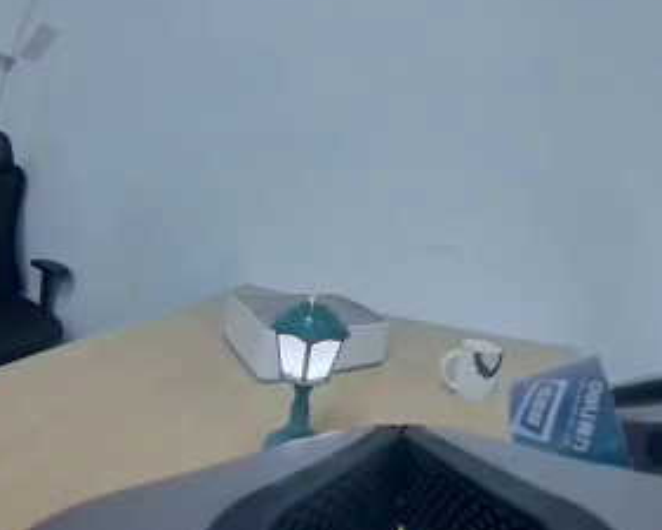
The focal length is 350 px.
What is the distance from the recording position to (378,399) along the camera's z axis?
546mm

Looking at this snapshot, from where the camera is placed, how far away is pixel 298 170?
1.042m

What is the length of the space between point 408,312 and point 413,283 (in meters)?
0.084

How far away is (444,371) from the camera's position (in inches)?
22.23

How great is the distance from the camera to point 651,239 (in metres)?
0.783

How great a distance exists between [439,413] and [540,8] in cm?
114.5

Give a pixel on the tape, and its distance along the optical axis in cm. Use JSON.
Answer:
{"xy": [571, 413], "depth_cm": 12.1}

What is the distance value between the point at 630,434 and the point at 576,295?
92.0cm

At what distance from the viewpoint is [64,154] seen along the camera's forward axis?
1.307m

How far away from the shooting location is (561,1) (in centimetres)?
77.6

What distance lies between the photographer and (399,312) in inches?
39.50

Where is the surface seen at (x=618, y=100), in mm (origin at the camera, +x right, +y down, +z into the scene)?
(827, -485, 767)

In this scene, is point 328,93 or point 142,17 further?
point 142,17

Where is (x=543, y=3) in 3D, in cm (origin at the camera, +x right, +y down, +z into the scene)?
(61.7, -80.1, 79.4)

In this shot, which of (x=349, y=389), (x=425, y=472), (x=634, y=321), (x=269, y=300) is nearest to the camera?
(x=425, y=472)

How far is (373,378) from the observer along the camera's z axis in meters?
0.618

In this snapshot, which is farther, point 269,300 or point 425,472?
point 269,300

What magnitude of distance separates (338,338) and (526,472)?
0.924 feet
